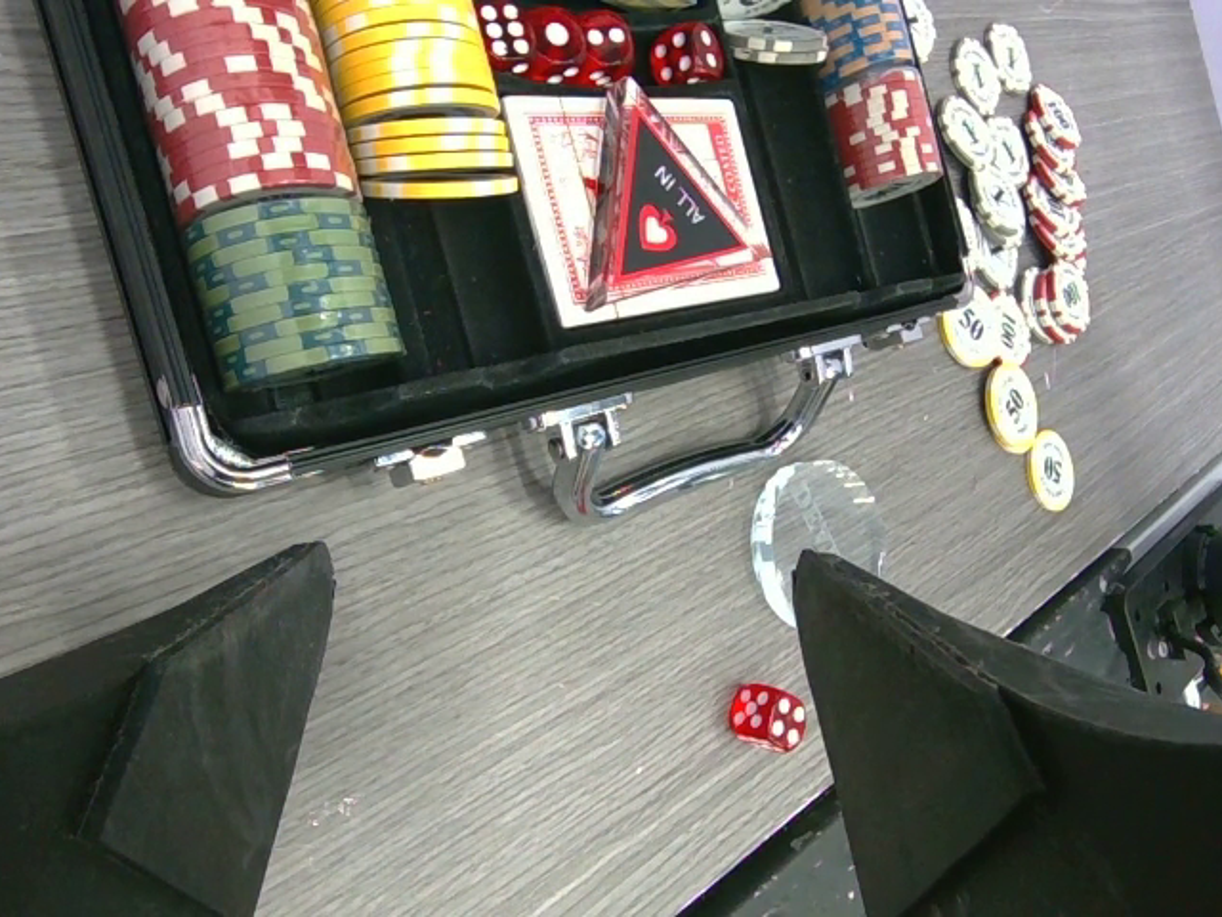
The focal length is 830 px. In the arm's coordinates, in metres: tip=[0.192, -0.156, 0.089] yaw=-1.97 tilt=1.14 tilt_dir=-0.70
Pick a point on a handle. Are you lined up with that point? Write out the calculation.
Handle: at (583, 428)
Where the gripper would land, going straight down: (391, 577)
Gap right in the picture: about 0.038 m
Gap up in the picture: about 0.038 m
Picture right, in the arm's axes = (cos(yaw), sin(yaw)) = (cos(-1.97), sin(-1.97)) = (-0.389, -0.921)
Picture up, in the arm's axes = (-sin(yaw), cos(yaw)) = (0.921, -0.389)
Move = gap right * picture right + gap up * picture up = 0.038 * (-0.389, -0.921) + 0.038 * (0.921, -0.389) = (0.020, -0.050) m
Target = tip + move = (0.192, -0.156) + (0.020, -0.050) = (0.212, -0.206) m
Length of the move = sqrt(0.020^2 + (-0.050)^2) = 0.054 m
Lined up (within 0.02 m)? 0.054 >= 0.02, so no
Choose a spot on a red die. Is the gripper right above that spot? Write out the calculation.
Red die: at (768, 715)
Where the gripper would land, going straight down: (391, 577)
Gap right in the picture: about 0.126 m
Gap up in the picture: about -0.042 m
Picture right, in the arm's axes = (cos(yaw), sin(yaw)) = (cos(-1.97), sin(-1.97)) = (-0.389, -0.921)
Picture up, in the arm's axes = (-sin(yaw), cos(yaw)) = (0.921, -0.389)
Move = gap right * picture right + gap up * picture up = 0.126 * (-0.389, -0.921) + (-0.042) * (0.921, -0.389) = (-0.088, -0.100) m
Target = tip + move = (0.192, -0.156) + (-0.088, -0.100) = (0.104, -0.256) m
Length of the move = sqrt((-0.088)^2 + (-0.100)^2) = 0.133 m
Lined up (within 0.02 m)? 0.133 >= 0.02, so no
